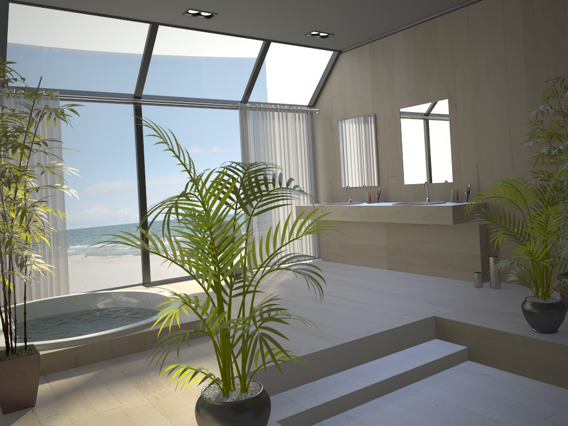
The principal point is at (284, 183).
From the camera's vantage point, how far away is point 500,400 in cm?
282

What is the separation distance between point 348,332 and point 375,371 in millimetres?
354

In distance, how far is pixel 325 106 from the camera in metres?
6.69

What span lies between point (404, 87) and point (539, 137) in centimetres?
191

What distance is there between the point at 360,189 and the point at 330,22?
6.87ft

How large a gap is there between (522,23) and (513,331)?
277 centimetres

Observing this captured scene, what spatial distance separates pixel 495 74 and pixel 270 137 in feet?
9.17

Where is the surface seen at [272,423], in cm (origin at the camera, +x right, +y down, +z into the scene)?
(-5, 105, 214)

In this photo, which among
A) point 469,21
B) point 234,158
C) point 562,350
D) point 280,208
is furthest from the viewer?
point 234,158

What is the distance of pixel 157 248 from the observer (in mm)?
1824

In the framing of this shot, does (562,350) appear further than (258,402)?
Yes

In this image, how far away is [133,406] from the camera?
7.85ft

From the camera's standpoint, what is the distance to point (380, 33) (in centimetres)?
571

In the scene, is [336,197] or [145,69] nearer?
[145,69]

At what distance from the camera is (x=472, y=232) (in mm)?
4766

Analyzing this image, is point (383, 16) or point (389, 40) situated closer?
point (383, 16)

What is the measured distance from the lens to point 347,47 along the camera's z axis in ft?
20.5

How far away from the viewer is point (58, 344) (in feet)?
9.81

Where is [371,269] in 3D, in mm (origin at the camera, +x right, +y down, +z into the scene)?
(1032, 1013, 5802)

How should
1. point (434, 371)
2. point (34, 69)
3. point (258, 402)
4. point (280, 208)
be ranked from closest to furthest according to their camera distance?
point (258, 402)
point (434, 371)
point (280, 208)
point (34, 69)

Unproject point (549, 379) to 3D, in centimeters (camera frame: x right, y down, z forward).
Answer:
(162, 119, 299)

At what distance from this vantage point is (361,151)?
6117 mm

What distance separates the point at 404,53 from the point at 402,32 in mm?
242
